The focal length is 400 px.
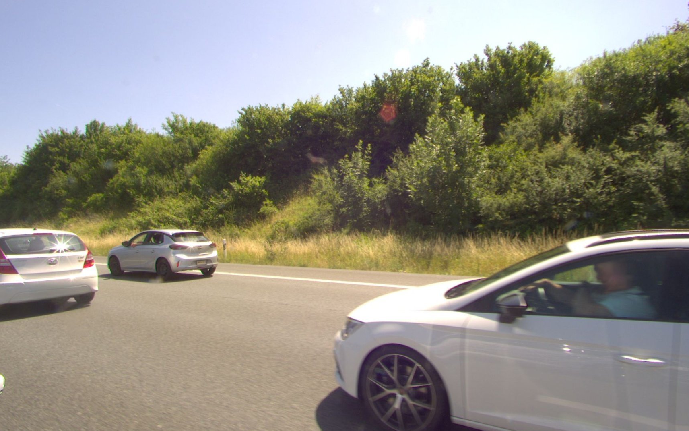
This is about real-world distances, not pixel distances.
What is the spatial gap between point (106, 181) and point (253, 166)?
24.0 meters

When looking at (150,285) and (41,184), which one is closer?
(150,285)

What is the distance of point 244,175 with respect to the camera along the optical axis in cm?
2717

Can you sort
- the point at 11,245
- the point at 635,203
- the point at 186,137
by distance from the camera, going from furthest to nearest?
the point at 186,137, the point at 635,203, the point at 11,245

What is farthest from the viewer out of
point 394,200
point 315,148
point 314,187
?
point 315,148

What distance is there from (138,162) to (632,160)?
3940 cm

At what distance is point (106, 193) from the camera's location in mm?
38766

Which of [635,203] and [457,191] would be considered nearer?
[635,203]

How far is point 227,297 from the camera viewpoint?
8603mm

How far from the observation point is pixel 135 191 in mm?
34951

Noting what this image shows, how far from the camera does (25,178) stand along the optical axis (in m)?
45.8

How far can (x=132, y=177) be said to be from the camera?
38870mm

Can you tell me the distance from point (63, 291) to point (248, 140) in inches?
978

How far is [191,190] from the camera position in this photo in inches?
1298

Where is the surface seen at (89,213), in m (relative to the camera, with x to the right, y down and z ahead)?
(-24.76, -0.20, 38.98)

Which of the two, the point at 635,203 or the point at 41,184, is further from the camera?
the point at 41,184

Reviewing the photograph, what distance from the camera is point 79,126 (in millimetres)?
48135

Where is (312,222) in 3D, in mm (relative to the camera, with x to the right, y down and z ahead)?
(-1713, 344, 20958)

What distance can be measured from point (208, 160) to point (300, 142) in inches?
338

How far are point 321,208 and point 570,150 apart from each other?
1158cm

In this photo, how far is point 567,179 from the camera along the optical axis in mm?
14839

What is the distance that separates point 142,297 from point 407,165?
16152 millimetres

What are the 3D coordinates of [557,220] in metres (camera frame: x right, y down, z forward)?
(7.92, 0.19, 14.49)
